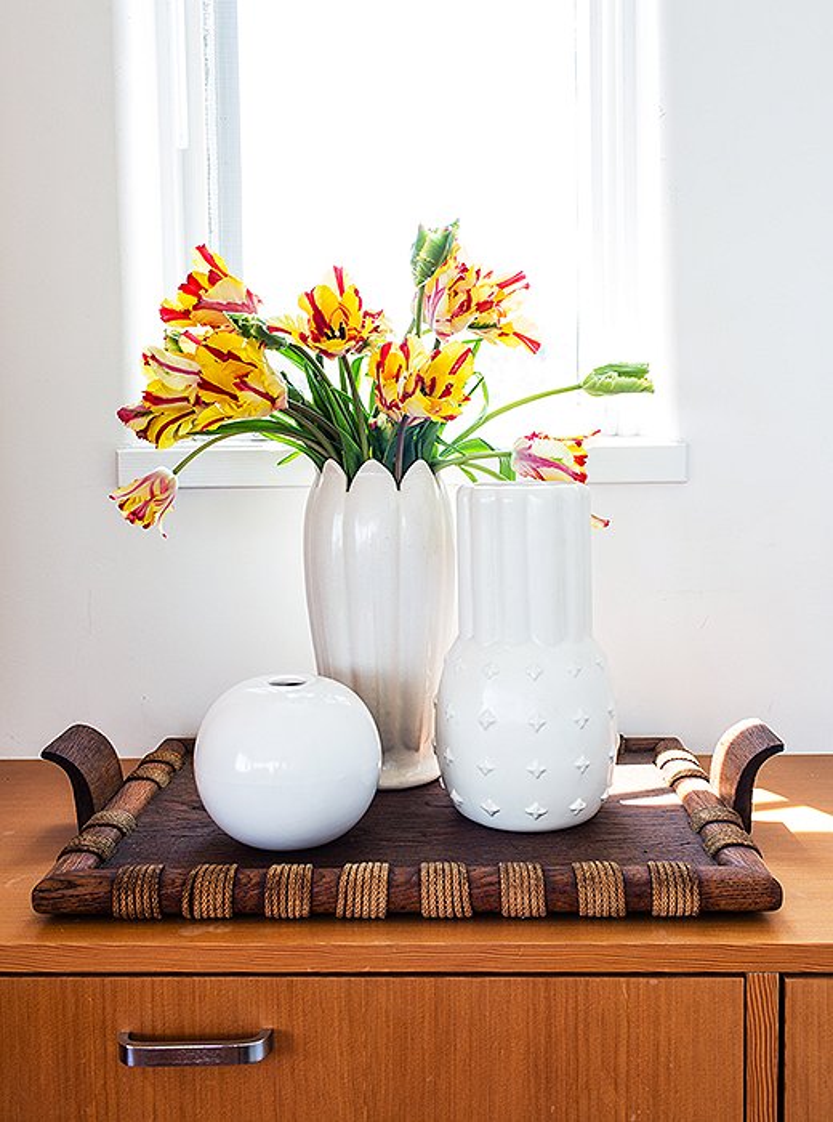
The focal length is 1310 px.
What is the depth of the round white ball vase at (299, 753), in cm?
109.3
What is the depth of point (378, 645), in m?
1.274
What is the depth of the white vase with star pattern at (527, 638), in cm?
115.6
